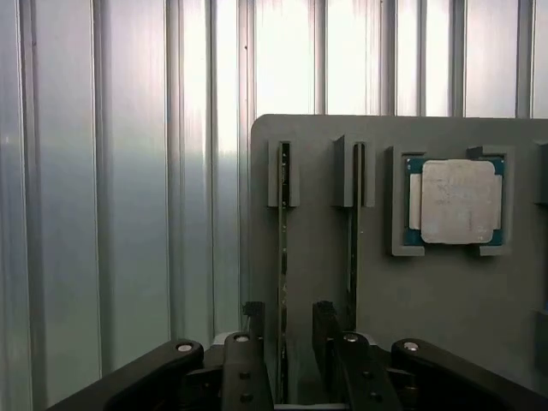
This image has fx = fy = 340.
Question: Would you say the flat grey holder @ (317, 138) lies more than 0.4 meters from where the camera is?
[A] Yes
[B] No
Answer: B

